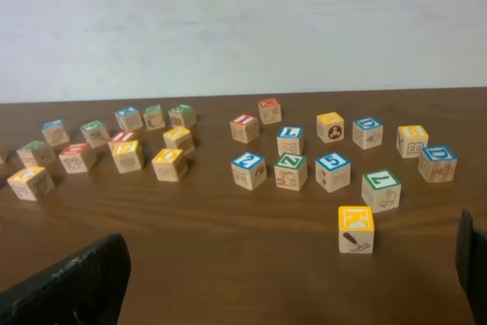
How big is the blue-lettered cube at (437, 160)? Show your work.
Actual size ≈ 4.0 cm
Opposite edges: (437, 146), (437, 182)
Apparent size = 182 - 146 = 36 px
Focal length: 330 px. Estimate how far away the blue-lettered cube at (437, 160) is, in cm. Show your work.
Depth = focal length · actual size / apparent size = 330 · 4.0 / 36 = 36.7 cm
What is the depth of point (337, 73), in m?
0.599
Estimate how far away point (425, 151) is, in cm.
37.2
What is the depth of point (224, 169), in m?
0.427
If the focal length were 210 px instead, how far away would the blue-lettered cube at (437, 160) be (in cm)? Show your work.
Depth = focal length · actual size / apparent size = 210 · 4.0 / 36 = 23.3 cm
